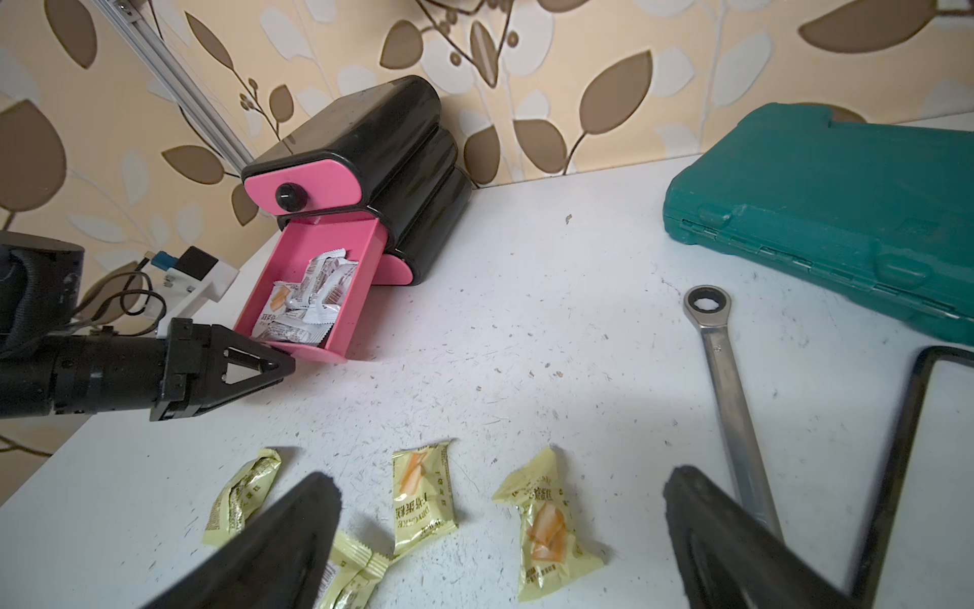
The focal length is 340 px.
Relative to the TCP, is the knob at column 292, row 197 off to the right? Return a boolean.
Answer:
false
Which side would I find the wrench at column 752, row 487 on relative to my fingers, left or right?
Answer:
right
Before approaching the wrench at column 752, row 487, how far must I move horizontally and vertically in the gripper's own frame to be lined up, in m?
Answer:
right by 0.161m, down by 0.107m
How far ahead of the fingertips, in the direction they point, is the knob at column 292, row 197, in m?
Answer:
~0.332m
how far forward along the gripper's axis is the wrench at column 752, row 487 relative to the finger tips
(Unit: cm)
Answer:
~8.1cm
